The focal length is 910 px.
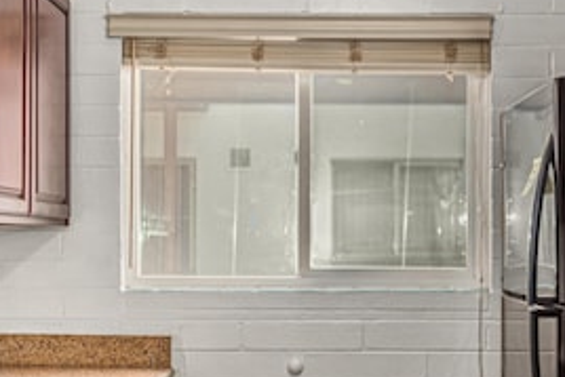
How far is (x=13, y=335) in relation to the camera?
315 centimetres

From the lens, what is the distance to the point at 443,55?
3.17 meters

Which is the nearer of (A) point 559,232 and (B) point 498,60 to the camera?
(A) point 559,232

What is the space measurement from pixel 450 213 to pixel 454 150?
225 mm

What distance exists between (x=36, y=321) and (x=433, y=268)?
4.59ft

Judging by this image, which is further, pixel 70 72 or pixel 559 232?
pixel 70 72

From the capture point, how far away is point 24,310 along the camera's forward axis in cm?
316

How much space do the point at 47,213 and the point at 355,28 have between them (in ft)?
3.97

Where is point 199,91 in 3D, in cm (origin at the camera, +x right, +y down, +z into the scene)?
(-30, -34, 328)

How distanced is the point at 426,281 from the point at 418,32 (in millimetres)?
867

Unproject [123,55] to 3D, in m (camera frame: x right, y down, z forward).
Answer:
(-0.55, -0.46, 3.22)

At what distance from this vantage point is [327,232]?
10.5 feet

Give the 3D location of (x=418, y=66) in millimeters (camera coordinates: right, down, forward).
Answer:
(476, -424, 3174)

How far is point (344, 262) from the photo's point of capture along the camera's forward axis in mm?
3206

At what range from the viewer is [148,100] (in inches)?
129

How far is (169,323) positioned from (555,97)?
1548 mm

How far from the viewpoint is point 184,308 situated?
3.14m

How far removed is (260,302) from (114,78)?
93 centimetres

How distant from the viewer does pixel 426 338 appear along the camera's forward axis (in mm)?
3091

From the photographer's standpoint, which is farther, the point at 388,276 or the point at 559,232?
the point at 388,276

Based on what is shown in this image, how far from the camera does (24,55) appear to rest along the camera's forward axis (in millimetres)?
2689
